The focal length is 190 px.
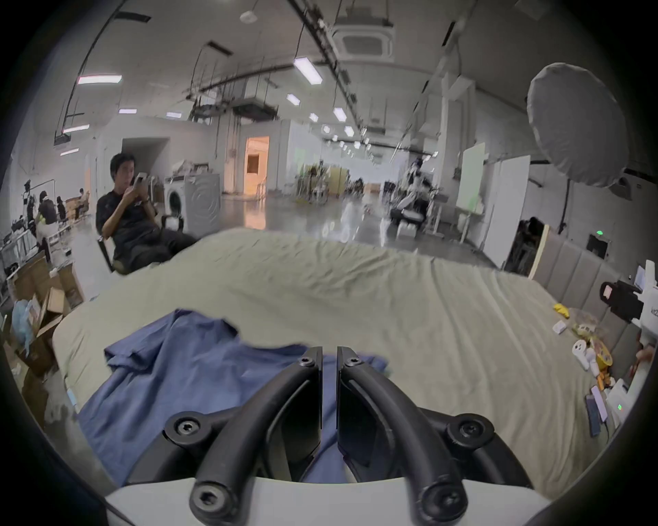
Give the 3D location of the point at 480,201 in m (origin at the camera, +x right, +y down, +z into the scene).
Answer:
(2.832, -1.176, 2.818)

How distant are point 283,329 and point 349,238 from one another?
2.601 meters

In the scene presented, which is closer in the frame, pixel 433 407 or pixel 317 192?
pixel 433 407

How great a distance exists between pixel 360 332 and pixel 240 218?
3.775 m

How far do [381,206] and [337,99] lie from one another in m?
4.135

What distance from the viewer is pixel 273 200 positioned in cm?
557.3

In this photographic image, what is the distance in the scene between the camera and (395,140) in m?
5.776

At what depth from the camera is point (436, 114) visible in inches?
179.76

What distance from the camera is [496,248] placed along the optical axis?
2330 mm

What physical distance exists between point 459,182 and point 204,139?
833.1 cm

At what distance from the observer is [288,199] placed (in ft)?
19.309

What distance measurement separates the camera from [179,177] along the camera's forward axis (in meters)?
1.628

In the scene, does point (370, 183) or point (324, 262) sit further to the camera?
point (370, 183)

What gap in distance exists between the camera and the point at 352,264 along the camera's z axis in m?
0.740

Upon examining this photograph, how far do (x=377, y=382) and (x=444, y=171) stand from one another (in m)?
6.014

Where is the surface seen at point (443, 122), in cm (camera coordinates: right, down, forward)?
(335.1, -414.2, 408.3)

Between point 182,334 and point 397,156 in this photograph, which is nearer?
point 182,334

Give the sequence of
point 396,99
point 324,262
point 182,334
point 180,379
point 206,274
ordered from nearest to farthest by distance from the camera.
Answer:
1. point 180,379
2. point 182,334
3. point 206,274
4. point 324,262
5. point 396,99

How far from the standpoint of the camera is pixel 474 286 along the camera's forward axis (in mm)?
666

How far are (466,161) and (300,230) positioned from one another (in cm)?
386.1

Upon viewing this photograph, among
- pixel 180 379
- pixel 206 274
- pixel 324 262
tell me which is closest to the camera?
pixel 180 379

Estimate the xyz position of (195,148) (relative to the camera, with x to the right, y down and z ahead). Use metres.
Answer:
(-4.557, -3.932, 4.871)

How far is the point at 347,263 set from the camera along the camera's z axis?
742mm
